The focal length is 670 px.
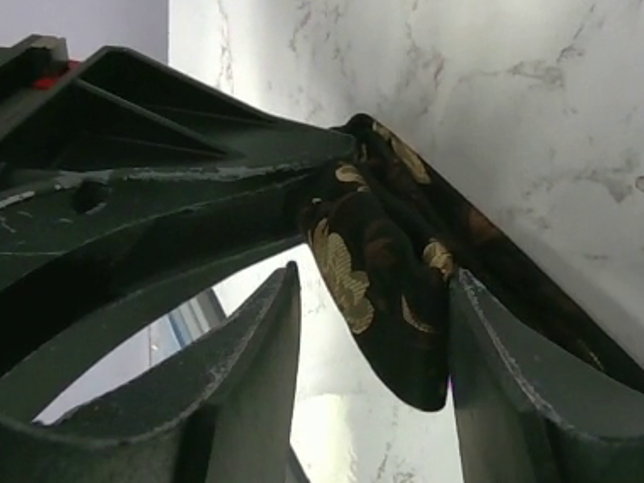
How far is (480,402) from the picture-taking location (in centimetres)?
9.8

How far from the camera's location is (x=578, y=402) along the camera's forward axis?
0.245 ft

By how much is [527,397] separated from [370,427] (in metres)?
0.18

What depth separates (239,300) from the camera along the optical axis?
0.38 meters

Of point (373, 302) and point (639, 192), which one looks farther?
point (373, 302)

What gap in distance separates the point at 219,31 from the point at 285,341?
0.23 metres

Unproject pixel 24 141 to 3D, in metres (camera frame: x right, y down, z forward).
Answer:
(-0.071, -0.024, 0.164)

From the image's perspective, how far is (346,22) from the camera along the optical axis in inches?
8.14

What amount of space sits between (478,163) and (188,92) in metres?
0.09

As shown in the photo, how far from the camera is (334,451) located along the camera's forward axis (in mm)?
292

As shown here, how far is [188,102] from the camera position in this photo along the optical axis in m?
0.20

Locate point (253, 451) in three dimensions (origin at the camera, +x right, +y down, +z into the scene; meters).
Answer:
(-0.009, 0.029, 0.095)

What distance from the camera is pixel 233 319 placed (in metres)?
0.11

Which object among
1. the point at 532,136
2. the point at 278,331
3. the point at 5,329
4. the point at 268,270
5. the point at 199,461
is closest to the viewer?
the point at 199,461

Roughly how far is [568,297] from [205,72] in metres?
0.25

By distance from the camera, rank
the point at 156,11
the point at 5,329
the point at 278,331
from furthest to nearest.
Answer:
1. the point at 156,11
2. the point at 5,329
3. the point at 278,331

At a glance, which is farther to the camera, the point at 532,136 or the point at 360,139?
the point at 360,139

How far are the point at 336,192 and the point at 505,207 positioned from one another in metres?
0.04

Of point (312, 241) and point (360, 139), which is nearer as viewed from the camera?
point (312, 241)

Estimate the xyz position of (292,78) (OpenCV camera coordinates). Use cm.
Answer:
(-1.1, -6.3, 25.2)

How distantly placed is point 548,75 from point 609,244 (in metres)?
0.04

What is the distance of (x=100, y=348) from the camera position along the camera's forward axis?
181 millimetres

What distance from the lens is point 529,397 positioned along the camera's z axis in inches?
3.06
